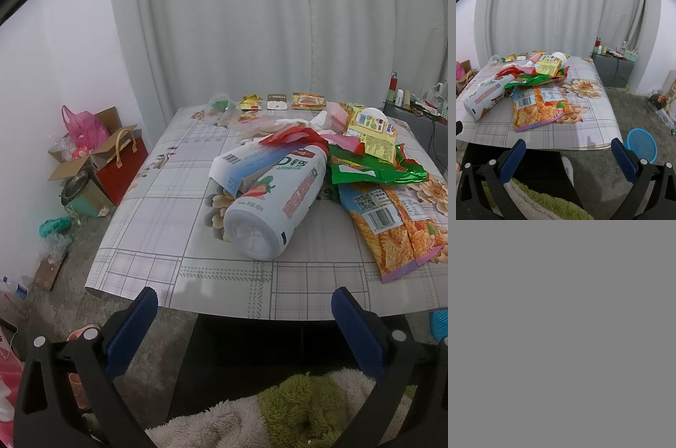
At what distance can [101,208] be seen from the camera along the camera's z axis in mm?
1053

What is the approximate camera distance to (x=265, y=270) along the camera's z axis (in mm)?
213

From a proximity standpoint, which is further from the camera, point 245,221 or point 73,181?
point 73,181

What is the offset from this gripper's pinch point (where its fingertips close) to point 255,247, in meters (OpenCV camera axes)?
(0.019, -0.018, 0.073)

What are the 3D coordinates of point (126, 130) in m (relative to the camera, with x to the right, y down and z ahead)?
(-0.514, -0.483, 0.948)

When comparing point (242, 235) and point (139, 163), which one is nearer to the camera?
point (242, 235)

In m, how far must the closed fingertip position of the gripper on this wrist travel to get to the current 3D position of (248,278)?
0.085

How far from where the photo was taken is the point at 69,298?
0.784 meters

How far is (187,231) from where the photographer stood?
0.873 feet

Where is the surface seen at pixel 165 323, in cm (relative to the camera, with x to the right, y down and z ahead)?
(-22.5, 36.5, 70.7)

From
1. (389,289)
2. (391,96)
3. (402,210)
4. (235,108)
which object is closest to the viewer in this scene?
(389,289)

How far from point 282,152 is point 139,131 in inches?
42.16

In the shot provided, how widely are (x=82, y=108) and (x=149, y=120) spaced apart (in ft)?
1.742

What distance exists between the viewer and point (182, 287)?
0.217m

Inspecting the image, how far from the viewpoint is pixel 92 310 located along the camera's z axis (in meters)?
0.733

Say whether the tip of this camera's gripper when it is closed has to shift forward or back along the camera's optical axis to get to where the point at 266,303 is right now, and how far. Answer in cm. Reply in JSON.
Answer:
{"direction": "forward", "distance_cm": 6.1}

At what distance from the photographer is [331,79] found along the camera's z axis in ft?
2.686

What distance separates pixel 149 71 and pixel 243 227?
127.6cm

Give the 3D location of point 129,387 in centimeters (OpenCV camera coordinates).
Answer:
(-36.5, 58.8, 54.5)

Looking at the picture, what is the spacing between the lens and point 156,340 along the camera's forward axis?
2.182 ft

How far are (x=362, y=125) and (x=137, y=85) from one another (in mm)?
1154

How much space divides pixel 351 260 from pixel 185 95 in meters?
1.294

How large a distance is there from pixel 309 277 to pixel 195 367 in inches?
7.03

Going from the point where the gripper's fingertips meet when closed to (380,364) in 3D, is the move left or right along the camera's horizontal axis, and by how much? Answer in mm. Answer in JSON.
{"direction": "right", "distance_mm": 42}

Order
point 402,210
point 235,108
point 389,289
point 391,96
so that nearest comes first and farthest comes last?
point 389,289 < point 402,210 < point 235,108 < point 391,96

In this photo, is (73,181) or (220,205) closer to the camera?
(220,205)

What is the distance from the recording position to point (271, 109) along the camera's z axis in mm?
493
